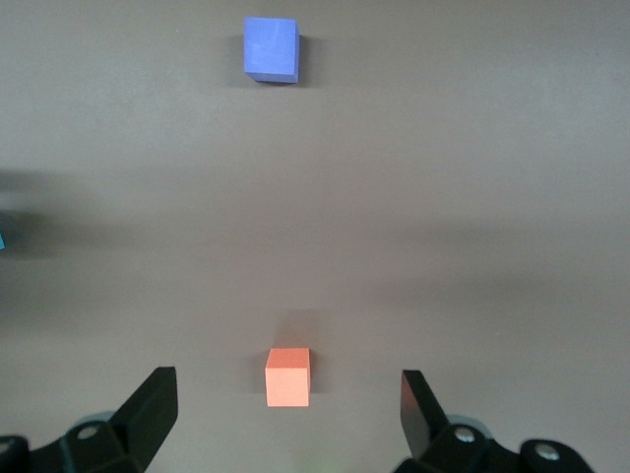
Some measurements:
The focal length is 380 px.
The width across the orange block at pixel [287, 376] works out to 6.6 centimetres.
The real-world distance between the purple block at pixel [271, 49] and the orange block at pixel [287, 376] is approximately 43.5 centimetres.
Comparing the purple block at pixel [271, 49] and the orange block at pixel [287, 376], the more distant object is the orange block.
